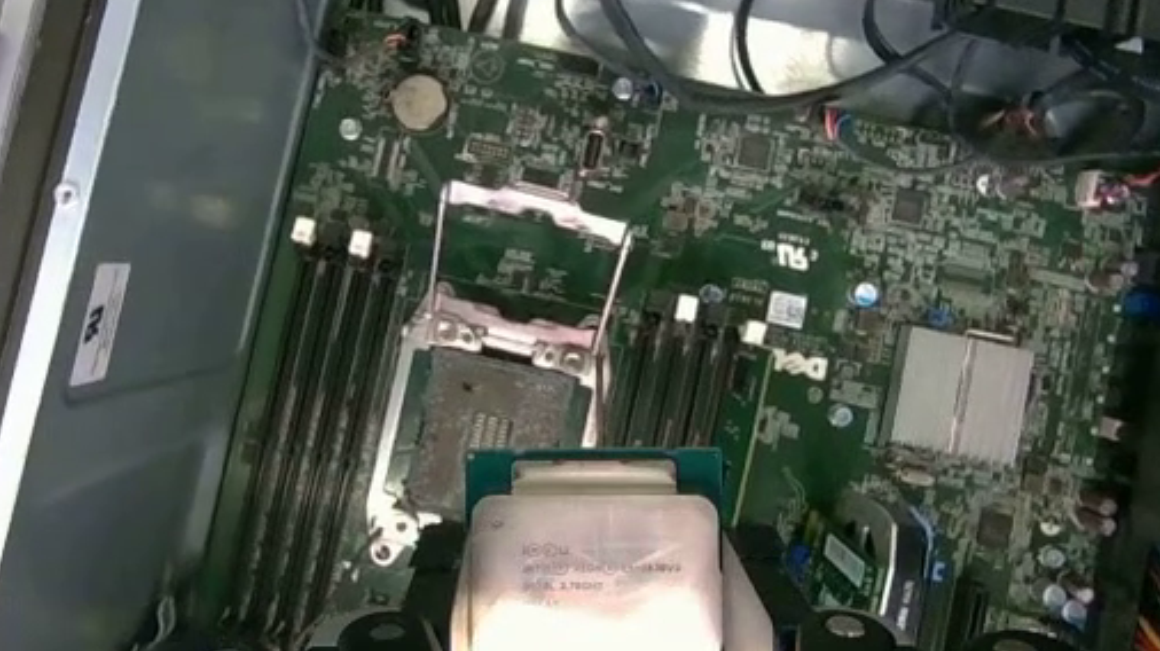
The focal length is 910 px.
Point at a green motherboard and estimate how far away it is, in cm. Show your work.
Location: (886, 338)
Edges: (262, 319), (1088, 490)
Size in the image = √((1088 - 262)² + (490 - 319)²) = 844 px
Real size ≈ 30.1 cm
Depth = focal length × real size / size in the image = 910 × 30.1 / 844 = 32.5 cm
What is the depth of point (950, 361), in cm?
31.3
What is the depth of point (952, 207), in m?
0.327
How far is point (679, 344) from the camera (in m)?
0.319
